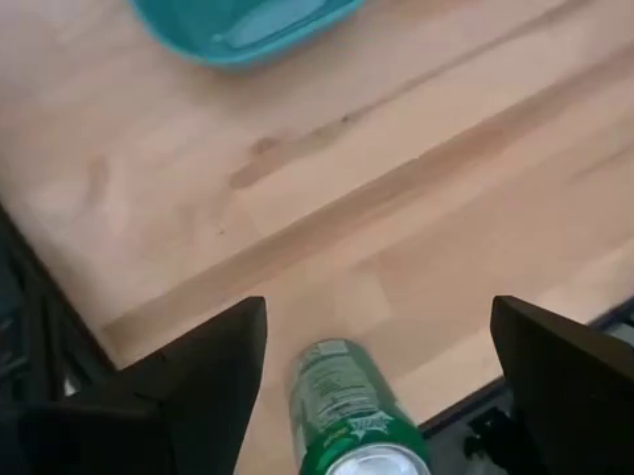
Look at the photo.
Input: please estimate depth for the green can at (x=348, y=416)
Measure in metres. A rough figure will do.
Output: Roughly 0.21 m.
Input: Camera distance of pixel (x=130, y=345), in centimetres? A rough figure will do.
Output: Roughly 29 cm.
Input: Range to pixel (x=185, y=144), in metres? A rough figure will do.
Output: Roughly 0.28 m.
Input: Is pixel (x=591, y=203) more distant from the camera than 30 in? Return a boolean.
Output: False
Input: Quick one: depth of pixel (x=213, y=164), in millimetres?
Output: Roughly 282 mm.
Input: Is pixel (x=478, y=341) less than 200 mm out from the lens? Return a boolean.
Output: False
